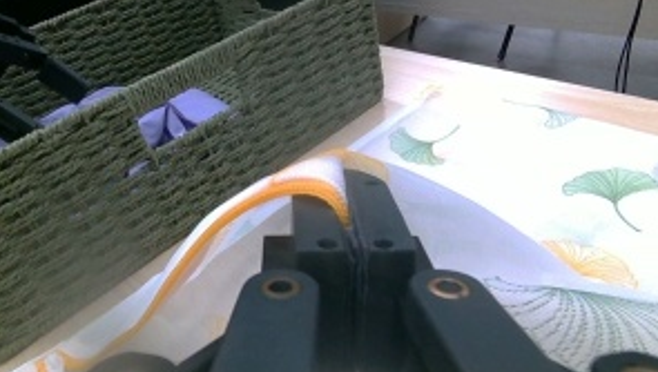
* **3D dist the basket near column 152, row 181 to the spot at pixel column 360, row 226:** 262 mm
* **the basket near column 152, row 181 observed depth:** 317 mm
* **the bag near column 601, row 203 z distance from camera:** 315 mm
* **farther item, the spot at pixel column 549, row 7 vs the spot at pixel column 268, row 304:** the spot at pixel column 549, row 7
